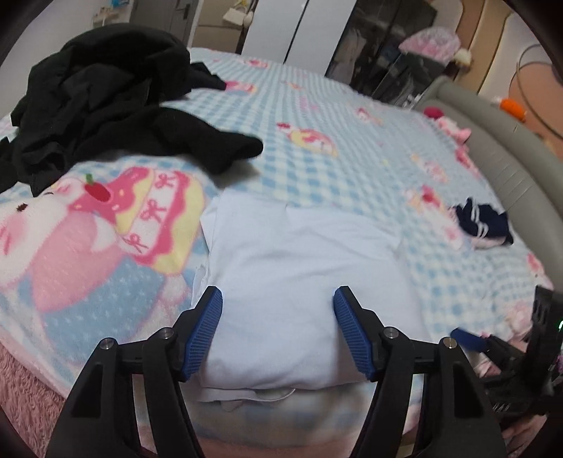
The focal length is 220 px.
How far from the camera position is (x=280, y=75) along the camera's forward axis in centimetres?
81.0

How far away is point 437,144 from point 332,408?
1021mm

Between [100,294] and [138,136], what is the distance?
19.9cm

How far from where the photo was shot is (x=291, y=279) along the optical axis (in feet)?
0.412

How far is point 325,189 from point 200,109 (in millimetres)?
280

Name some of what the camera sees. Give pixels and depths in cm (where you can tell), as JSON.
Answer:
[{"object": "white wardrobe", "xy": [281, 31]}, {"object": "folded white garment", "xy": [302, 282], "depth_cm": 12.6}]

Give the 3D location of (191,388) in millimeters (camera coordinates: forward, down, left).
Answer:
(90, 84, 47)

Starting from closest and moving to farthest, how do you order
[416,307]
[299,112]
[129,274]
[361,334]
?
[361,334] < [129,274] < [416,307] < [299,112]

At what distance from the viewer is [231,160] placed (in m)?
0.208

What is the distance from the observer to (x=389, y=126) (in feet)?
2.465

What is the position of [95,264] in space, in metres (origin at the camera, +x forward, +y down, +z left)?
(0.089, 0.017, 0.101)

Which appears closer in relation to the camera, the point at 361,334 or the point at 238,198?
the point at 361,334

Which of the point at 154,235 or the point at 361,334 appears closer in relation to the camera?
the point at 361,334

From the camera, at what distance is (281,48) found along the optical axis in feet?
4.475

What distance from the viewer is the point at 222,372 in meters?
0.089

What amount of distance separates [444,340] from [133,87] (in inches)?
17.99

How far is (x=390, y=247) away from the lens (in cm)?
16.9

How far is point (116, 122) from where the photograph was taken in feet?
0.584
